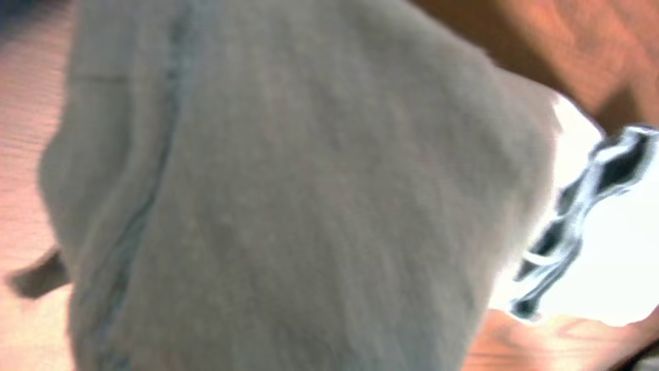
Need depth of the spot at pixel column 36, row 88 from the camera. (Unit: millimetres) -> about 113 mm
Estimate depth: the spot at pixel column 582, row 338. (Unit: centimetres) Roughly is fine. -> about 38 cm
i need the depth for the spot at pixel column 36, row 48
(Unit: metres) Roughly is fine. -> about 0.11 m
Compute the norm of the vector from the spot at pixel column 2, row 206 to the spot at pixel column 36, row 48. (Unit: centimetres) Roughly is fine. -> about 6 cm
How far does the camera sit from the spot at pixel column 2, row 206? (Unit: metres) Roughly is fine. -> about 0.13 m
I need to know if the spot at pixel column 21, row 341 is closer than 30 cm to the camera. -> yes
